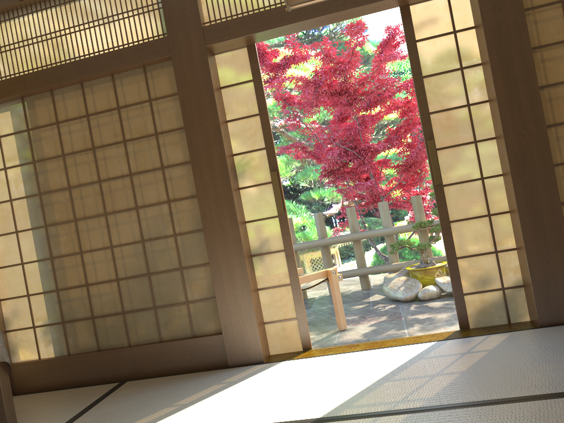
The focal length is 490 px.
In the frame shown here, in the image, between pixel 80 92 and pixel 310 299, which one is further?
pixel 310 299

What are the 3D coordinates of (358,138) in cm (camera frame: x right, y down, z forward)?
(99, -94, 632)

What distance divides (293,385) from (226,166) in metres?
1.51

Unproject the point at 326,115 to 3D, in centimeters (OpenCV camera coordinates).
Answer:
(87, -187, 955)

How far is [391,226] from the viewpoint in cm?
593

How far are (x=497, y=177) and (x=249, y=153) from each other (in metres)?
1.71

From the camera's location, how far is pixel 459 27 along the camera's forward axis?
3.27 m

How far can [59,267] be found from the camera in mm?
3733

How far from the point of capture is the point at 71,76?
11.7ft

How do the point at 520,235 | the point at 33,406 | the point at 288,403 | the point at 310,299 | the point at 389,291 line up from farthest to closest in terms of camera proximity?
the point at 310,299, the point at 389,291, the point at 33,406, the point at 520,235, the point at 288,403

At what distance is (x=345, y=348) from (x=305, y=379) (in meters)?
0.59

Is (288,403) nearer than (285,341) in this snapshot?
Yes

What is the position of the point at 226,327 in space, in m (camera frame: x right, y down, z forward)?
(-0.39, 0.81, 3.41)

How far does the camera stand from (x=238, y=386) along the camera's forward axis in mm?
2958

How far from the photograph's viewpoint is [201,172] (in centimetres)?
341

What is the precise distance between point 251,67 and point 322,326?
2.41 m

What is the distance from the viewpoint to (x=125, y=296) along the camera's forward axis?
364cm

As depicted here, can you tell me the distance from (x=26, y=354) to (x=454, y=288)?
10.7ft

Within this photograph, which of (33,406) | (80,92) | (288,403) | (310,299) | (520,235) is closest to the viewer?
(288,403)

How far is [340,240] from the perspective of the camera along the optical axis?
5.91 meters

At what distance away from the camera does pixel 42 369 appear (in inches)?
147

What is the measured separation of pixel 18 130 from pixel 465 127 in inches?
130

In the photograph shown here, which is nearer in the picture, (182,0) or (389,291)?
(182,0)
